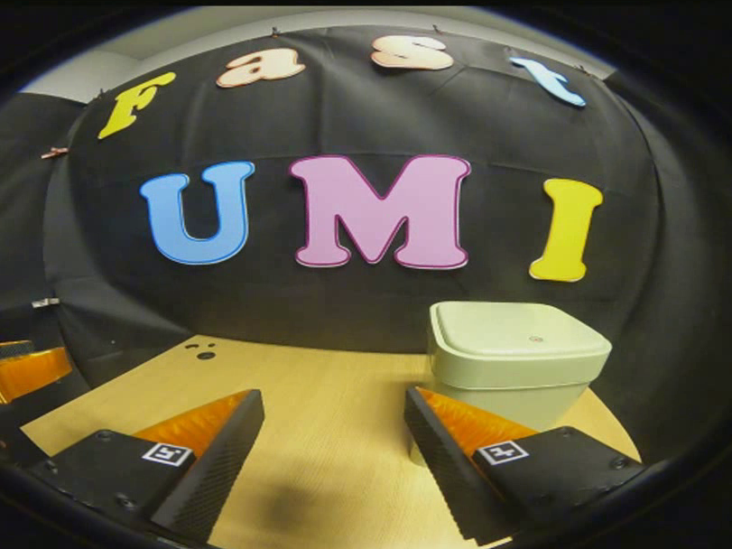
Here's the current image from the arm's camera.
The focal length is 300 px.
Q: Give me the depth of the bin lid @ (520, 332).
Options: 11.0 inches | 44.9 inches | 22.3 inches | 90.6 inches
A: 11.0 inches
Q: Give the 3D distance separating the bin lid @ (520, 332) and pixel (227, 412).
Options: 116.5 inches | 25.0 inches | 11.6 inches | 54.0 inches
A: 11.6 inches
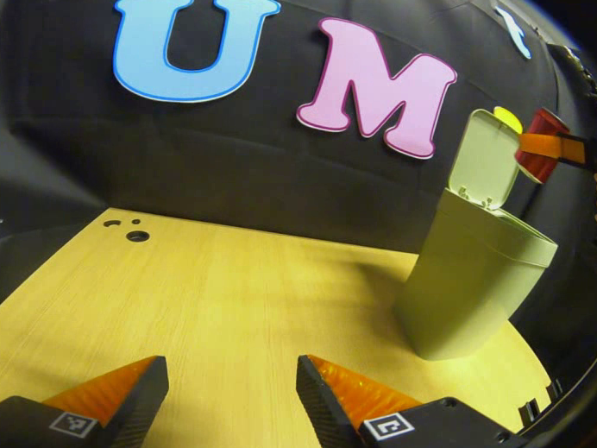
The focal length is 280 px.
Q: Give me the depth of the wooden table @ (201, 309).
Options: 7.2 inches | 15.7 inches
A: 15.7 inches
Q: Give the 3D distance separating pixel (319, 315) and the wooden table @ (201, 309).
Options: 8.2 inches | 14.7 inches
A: 8.2 inches
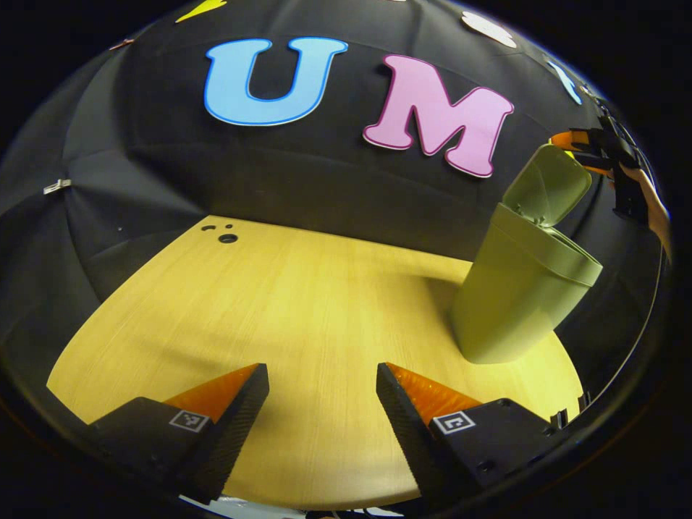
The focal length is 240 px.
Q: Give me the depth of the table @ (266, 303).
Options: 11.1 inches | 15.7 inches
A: 15.7 inches
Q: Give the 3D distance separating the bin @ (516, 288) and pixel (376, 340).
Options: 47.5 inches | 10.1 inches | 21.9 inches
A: 10.1 inches
